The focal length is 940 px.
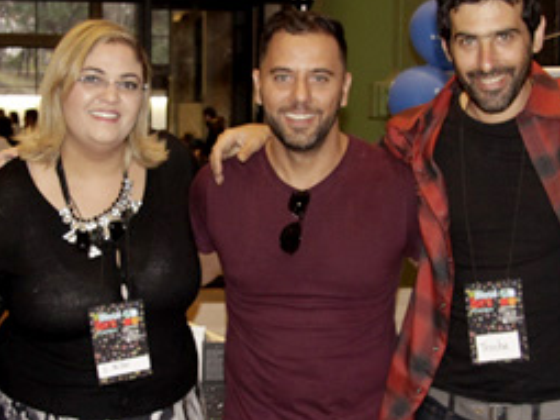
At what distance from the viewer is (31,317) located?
6.63 feet

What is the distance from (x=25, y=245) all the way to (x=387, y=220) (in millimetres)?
811

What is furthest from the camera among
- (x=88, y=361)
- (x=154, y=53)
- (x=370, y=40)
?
(x=154, y=53)

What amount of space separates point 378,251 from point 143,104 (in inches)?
25.5

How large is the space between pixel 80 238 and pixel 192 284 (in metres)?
0.28

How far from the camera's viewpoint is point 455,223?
211 centimetres

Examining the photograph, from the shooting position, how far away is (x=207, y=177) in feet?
7.37

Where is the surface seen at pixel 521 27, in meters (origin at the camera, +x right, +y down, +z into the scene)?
(0.53, -0.40, 2.11)

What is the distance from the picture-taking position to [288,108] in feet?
6.78

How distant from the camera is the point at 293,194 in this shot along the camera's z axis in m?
2.13

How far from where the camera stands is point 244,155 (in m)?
2.19

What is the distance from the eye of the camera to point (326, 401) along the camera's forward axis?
2.03 meters

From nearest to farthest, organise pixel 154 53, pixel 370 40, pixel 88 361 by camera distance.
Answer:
pixel 88 361 → pixel 370 40 → pixel 154 53

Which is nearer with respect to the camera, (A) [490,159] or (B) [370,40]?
(A) [490,159]

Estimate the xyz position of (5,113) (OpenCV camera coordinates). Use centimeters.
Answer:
(-241, -85, 809)

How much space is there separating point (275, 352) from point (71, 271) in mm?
486

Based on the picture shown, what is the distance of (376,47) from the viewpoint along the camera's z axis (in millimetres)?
4729

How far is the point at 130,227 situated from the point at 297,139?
435mm

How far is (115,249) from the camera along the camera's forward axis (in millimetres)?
2096

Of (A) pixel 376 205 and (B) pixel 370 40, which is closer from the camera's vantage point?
(A) pixel 376 205

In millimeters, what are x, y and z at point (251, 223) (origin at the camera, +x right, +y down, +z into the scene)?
(-66, 30, 2114)

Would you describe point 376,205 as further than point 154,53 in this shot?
No

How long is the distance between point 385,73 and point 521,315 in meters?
2.81
